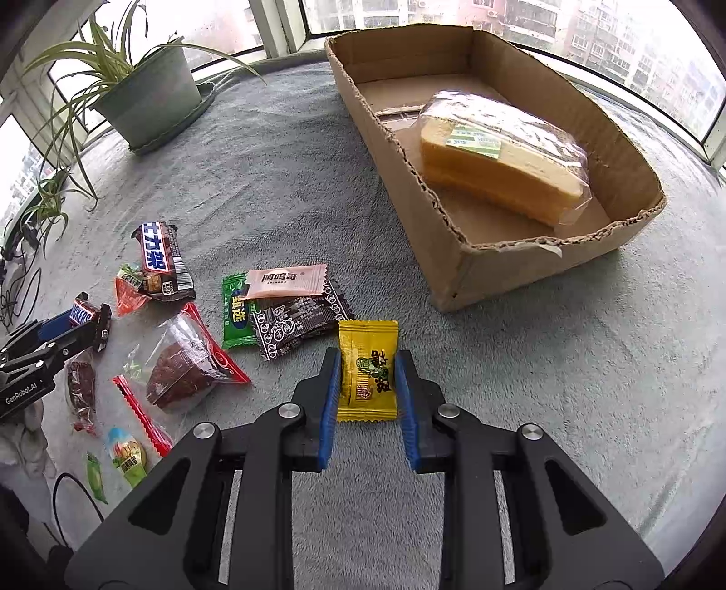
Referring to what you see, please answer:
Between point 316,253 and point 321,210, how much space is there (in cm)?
3.0

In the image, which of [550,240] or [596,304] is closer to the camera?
[550,240]

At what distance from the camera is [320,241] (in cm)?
16.1

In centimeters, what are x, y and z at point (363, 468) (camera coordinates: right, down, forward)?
(0.0, 8.4, 11.0)

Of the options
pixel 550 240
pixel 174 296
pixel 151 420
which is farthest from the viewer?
pixel 174 296

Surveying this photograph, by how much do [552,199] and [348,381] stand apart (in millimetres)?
136

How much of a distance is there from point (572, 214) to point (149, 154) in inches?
16.83

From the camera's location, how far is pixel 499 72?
19.2cm

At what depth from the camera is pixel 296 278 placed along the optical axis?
5.73 inches

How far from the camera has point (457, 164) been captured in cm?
13.7

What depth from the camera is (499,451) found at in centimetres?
6.1

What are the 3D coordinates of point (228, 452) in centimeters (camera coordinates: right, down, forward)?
(-3.7, 4.6, 6.0)

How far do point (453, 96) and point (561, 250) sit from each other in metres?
0.133

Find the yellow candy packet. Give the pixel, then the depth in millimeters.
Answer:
(369, 370), 115 millimeters

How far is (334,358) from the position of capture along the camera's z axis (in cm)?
10.9

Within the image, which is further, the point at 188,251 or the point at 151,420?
the point at 188,251

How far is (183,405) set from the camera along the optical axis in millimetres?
114

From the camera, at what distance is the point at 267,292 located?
142 millimetres
